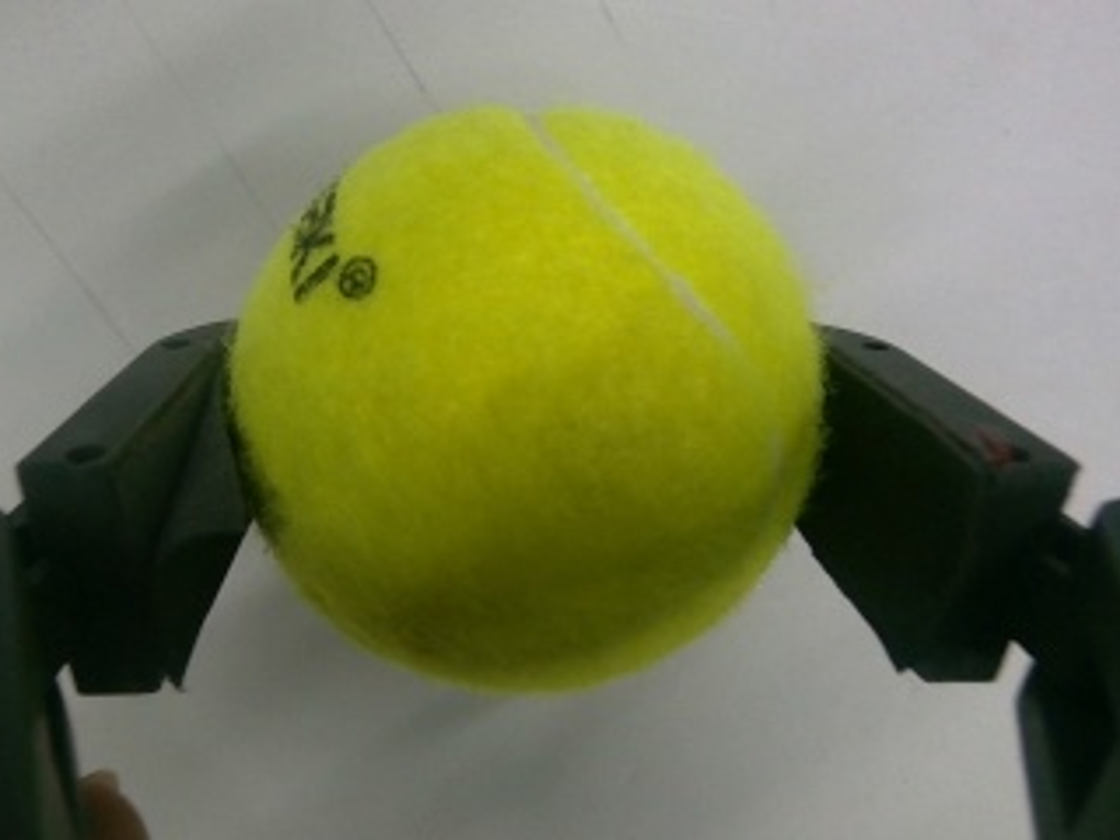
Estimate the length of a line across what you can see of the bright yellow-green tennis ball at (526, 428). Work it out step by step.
Physical span ≈ 6.0 cm
Edges: (526, 117), (526, 687)
Span in the image = 687 - 117 = 570 px
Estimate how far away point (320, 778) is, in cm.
13.1
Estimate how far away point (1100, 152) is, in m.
0.130
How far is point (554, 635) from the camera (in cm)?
7.6
